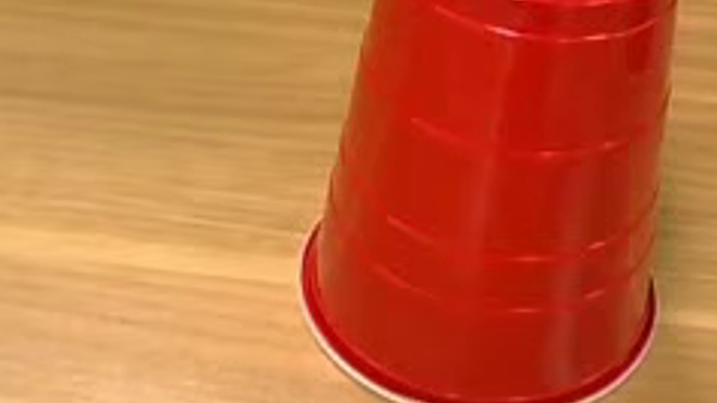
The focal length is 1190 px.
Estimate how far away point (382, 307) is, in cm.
27.4
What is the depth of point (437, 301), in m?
0.267
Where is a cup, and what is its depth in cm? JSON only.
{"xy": [479, 249], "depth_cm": 25.9}
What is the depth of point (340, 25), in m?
0.410
